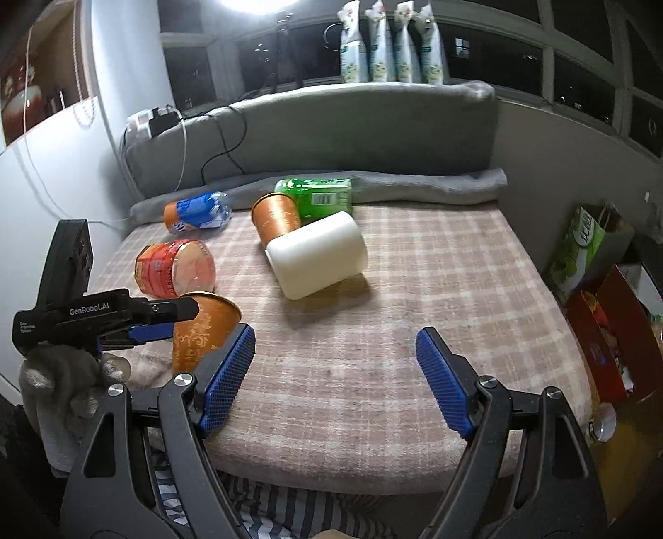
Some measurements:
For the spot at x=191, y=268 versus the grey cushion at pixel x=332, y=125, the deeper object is the grey cushion at pixel x=332, y=125.
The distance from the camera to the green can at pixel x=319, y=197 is 37 cm.
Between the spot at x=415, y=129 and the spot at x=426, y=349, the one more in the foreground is the spot at x=426, y=349.
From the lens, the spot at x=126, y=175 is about 49 cm away.
